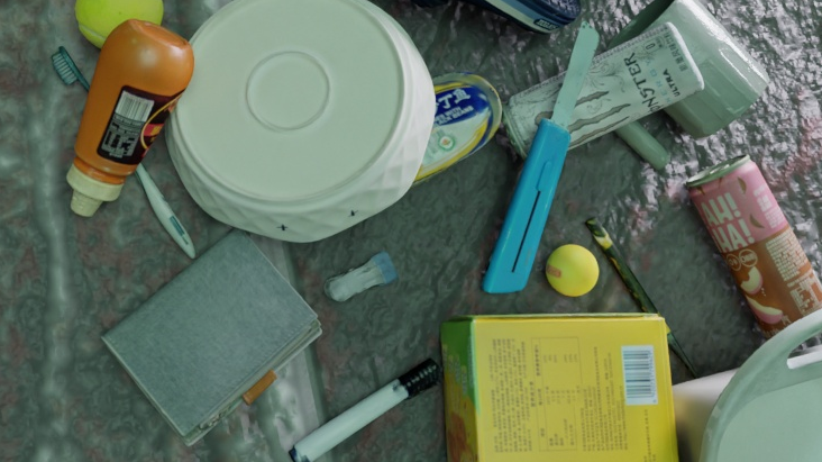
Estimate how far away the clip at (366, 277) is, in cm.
79.1
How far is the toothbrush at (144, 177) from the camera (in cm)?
78.0
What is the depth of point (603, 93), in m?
0.773
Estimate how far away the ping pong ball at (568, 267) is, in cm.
81.2
